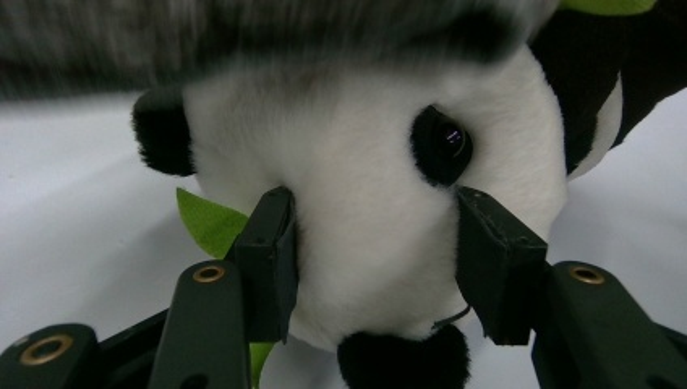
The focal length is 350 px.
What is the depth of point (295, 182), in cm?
8.7
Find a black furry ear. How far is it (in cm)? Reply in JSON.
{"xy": [161, 125], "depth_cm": 10.9}
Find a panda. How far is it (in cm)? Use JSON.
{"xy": [375, 133], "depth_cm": 7.8}
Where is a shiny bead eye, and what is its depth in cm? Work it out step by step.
Pixel: (439, 138)
Edge pixels: (420, 171), (456, 121)
Size in the image = √((456 − 420)² + (171 − 121)²) = 62 px
True size ≈ 1.5 cm
Depth = focal length × true size / size in the image = 350 × 1.5 / 62 = 8.5 cm
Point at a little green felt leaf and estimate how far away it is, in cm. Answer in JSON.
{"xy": [213, 222], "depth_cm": 11.2}
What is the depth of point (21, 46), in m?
0.063
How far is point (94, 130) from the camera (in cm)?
17.8
